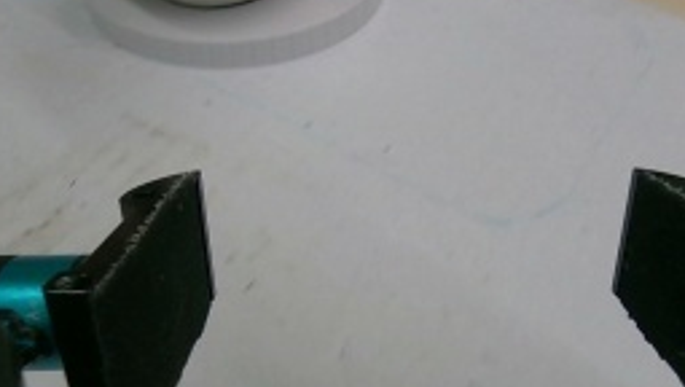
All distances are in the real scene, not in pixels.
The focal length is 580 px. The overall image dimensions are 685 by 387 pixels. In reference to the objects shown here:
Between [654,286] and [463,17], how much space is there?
10.15 inches

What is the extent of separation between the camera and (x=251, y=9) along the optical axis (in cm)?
30.7

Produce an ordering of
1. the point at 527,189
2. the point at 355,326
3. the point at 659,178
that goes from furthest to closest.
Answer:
the point at 527,189
the point at 355,326
the point at 659,178

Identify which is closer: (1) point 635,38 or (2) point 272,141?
(2) point 272,141

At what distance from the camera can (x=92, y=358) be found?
0.074 m

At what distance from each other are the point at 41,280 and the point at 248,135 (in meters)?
0.182

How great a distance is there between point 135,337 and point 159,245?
1.6 cm

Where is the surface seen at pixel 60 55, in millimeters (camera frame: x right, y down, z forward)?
(-141, -69, 303)

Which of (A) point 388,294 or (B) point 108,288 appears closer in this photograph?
(B) point 108,288

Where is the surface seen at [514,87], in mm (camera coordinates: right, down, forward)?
(84, -51, 286)

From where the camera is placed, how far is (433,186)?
241 millimetres

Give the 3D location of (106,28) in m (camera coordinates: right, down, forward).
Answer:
(-0.121, -0.084, 0.310)

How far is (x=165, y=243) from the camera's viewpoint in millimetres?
96

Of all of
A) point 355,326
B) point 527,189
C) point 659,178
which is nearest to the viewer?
point 659,178

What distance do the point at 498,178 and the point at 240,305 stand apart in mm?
118

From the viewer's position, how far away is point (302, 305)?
0.661 ft

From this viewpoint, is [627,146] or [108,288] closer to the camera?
[108,288]

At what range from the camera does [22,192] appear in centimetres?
23.8

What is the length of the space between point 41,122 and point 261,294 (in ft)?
0.460

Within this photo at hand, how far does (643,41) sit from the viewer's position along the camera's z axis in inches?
12.40

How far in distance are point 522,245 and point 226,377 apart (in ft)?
0.388

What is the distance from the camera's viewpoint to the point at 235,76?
0.291 meters

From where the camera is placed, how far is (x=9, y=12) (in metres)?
0.330
